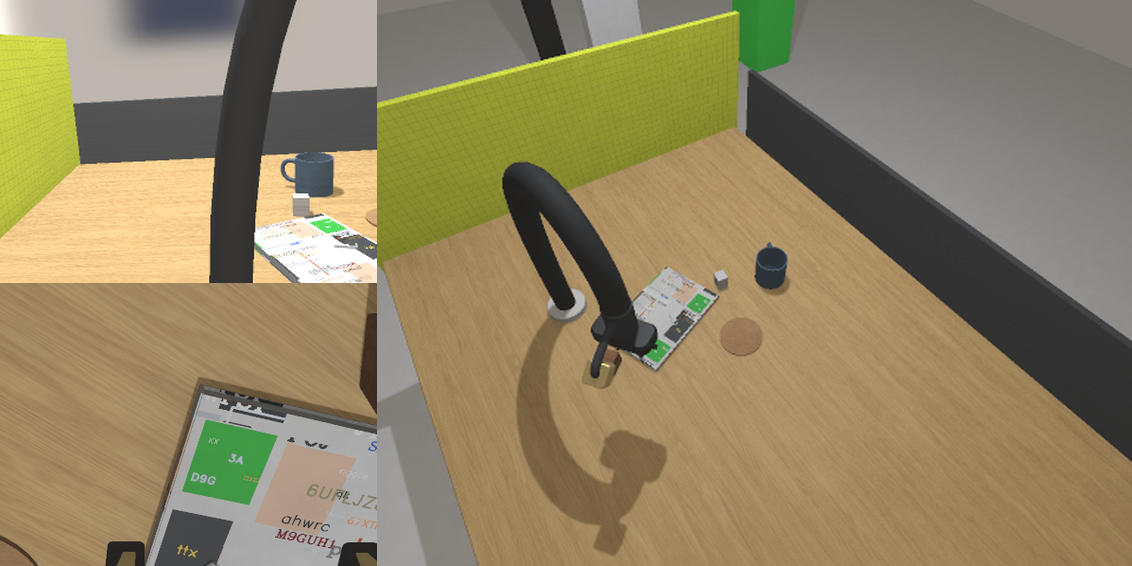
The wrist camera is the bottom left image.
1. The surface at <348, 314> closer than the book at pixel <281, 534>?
yep
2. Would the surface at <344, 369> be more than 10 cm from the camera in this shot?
yep
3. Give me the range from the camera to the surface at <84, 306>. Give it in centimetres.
30.0 cm
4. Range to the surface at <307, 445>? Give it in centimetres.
33.1 cm
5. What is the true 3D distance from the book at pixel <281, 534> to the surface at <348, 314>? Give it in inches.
5.4 in
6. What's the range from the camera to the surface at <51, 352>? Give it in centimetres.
31.1 cm
